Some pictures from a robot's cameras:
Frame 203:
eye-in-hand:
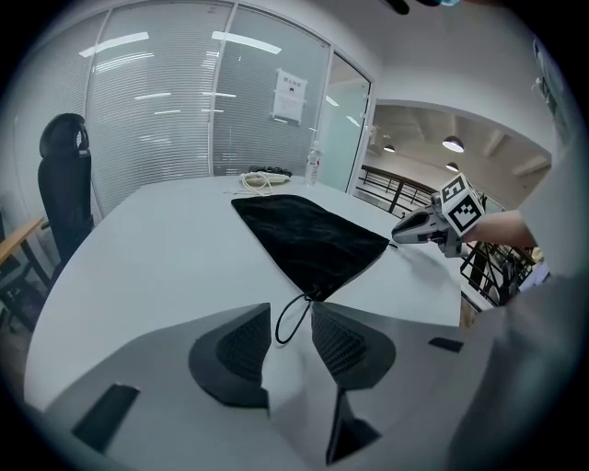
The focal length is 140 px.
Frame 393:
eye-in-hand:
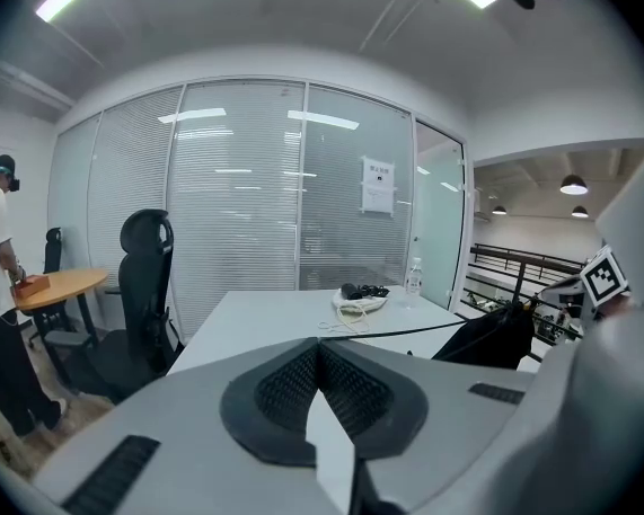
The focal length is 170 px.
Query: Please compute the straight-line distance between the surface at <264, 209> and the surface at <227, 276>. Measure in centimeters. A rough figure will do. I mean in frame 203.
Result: 22
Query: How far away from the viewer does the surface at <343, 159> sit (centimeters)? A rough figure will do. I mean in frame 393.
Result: 129
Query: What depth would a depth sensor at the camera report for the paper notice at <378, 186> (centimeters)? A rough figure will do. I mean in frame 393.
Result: 140
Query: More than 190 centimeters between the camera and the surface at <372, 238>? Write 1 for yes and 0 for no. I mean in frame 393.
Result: 0
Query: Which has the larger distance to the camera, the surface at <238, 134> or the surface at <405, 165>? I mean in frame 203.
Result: surface at <405, 165>
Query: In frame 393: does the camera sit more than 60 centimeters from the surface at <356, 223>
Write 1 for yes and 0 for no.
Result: 1
